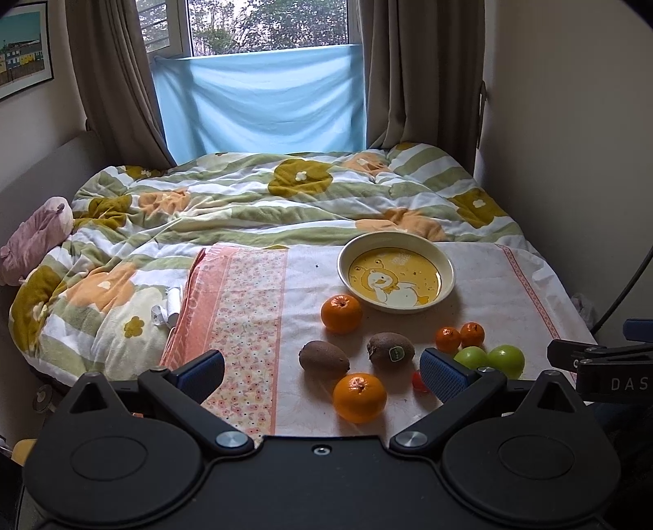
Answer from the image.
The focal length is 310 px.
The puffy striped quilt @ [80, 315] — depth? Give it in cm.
66.7

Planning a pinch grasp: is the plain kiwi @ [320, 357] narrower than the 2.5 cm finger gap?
No

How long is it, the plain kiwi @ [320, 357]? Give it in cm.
6.5

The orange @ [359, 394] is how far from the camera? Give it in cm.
32.0

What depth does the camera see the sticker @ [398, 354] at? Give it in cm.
37.1

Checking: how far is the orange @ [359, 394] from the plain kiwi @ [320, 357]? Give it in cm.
7.5

